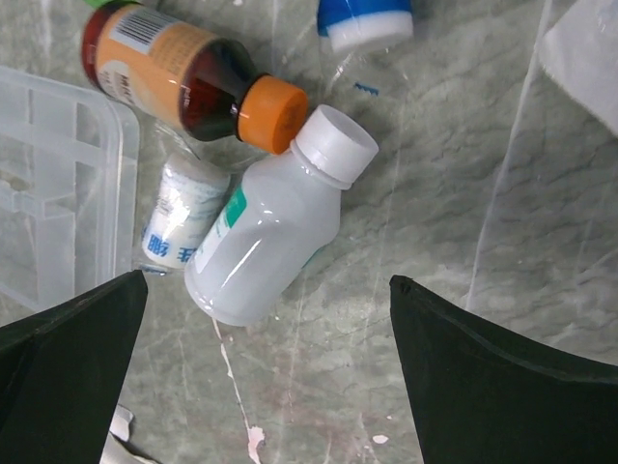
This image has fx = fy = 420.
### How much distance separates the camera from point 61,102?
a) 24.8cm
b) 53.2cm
a) 24.8cm

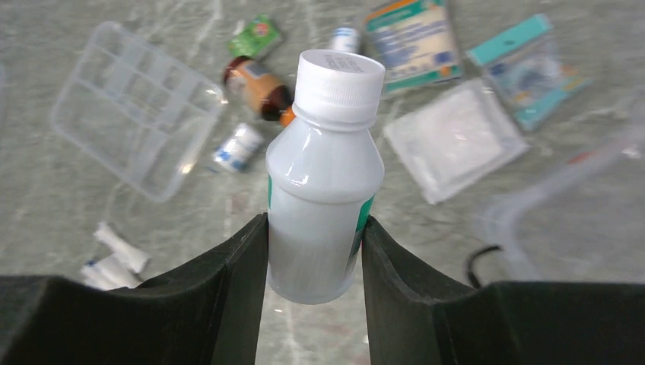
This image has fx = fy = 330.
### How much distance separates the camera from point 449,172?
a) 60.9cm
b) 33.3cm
b) 33.3cm

